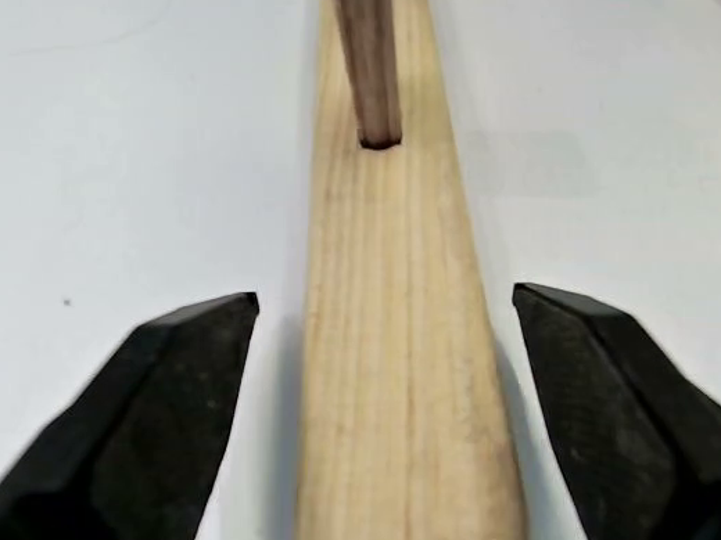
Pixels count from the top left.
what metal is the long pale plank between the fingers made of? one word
Wood
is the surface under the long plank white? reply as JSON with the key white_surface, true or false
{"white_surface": true}
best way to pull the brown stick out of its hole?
Grip its sides, pull along its length
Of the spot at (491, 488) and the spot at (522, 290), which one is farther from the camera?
The spot at (522, 290).
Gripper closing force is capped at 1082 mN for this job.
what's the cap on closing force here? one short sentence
Closing force is capped at 1082 mN.
